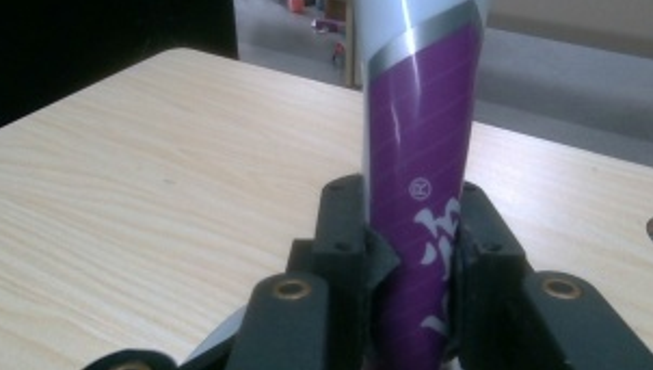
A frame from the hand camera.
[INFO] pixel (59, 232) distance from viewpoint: 328 mm
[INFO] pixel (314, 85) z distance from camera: 495 mm
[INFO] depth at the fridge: no fridge in this image
